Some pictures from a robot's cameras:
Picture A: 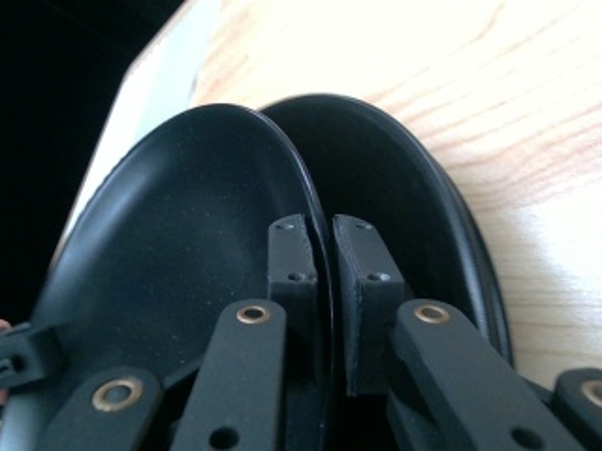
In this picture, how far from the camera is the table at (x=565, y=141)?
Looks like 11.8 centimeters.
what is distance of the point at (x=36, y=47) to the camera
83.3 centimeters, roughly.
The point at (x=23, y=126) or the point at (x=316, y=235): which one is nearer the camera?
Should be the point at (x=316, y=235).
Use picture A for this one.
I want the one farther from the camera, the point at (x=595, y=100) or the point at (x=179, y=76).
My answer is the point at (x=179, y=76).
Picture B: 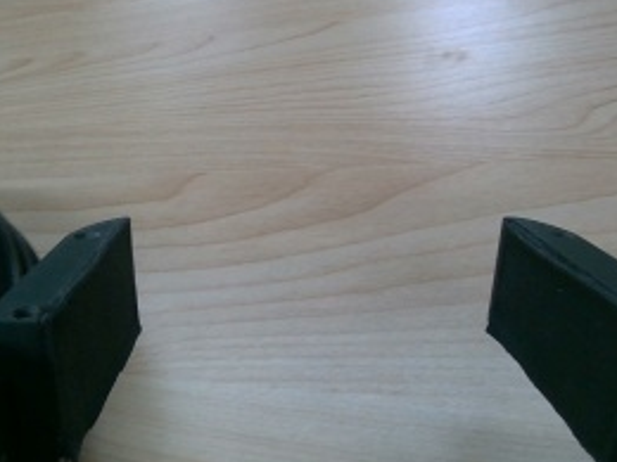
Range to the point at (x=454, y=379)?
14.9 centimeters, roughly.
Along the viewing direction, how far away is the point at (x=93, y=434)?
Maybe 15.7 centimeters.
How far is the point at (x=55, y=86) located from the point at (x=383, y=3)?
18.0 centimeters
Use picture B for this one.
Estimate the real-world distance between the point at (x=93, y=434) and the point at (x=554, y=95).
It's about 20.1 centimeters.
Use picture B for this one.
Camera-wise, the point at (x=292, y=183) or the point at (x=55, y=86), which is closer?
Pretty sure it's the point at (x=292, y=183).
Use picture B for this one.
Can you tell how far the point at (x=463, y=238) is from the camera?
Its depth is about 17.3 centimeters.
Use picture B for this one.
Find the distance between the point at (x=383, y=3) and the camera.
Its depth is about 25.6 centimeters.
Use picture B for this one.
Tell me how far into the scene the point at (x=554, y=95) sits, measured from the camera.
Approximately 20.0 centimeters.
